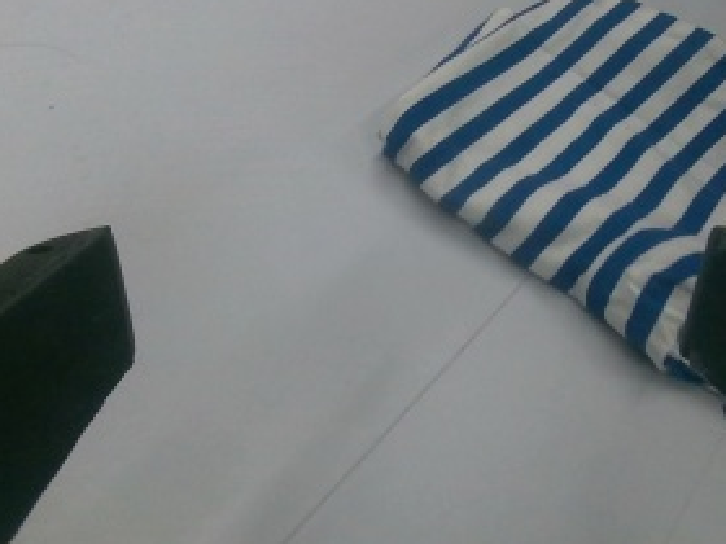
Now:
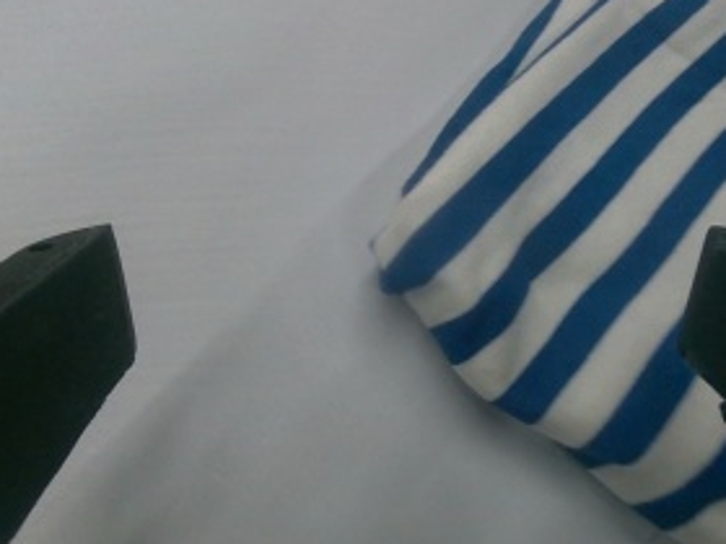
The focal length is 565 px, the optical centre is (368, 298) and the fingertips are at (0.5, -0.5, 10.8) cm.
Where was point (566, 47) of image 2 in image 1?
[483, 45]
